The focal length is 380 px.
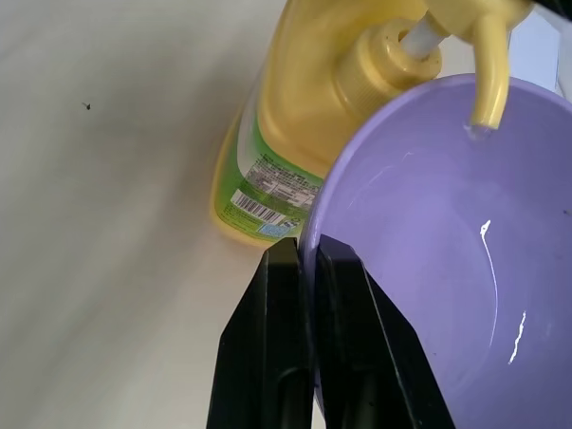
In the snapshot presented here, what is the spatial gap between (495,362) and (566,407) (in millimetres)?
26

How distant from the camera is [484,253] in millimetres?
143

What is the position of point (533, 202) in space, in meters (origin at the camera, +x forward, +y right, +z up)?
(0.138, 0.093, 0.004)

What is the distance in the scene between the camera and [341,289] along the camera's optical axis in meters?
0.071

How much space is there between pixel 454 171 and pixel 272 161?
0.069 metres

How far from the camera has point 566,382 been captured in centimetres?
13.4

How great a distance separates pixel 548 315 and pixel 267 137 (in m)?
0.128

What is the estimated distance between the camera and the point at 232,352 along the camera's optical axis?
0.208ft

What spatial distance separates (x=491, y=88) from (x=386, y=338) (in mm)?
55

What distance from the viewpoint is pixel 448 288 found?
0.454 feet

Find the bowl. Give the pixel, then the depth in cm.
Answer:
(446, 273), 13.8 cm

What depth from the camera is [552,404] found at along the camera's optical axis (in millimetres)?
132

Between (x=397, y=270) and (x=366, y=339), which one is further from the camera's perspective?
(x=397, y=270)

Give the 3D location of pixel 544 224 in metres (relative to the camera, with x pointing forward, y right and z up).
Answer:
(0.140, 0.098, -0.004)

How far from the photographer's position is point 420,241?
135 millimetres

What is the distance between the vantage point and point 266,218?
19.6cm

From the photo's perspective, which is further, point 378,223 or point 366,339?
point 378,223

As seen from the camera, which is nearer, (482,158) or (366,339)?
(366,339)
